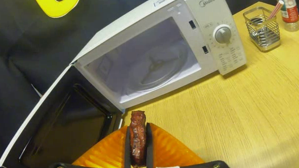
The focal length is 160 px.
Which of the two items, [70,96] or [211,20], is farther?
[70,96]

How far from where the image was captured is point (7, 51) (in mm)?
705

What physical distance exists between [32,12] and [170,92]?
33.21 inches

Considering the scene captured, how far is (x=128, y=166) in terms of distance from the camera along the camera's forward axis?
0.084m

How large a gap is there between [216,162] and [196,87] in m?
0.334

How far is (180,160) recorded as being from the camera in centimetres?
9.1

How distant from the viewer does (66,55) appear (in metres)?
0.780

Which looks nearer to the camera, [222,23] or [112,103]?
[222,23]

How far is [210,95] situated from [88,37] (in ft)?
2.152

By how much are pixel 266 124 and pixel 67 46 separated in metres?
0.884

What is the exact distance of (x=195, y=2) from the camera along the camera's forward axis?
243 millimetres

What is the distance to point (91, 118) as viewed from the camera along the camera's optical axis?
357 millimetres

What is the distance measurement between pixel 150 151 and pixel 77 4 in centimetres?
79.2

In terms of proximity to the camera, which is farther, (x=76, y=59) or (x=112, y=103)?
(x=112, y=103)

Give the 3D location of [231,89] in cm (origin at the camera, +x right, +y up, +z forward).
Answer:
(18.3, -2.0, 33.0)

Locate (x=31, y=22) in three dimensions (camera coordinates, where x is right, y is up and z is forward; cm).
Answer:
(-64.9, 36.4, 65.1)

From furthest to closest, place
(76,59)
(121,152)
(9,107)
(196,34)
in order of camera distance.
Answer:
(9,107), (76,59), (196,34), (121,152)

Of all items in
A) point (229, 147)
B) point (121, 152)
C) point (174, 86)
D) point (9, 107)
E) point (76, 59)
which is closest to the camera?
point (121, 152)

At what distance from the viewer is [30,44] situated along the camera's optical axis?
2.360 feet

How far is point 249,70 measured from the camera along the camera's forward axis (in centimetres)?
33.2

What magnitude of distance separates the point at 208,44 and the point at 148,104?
251mm

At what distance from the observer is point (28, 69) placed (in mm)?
792

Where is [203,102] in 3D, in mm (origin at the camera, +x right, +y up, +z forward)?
(122, -50, 353)
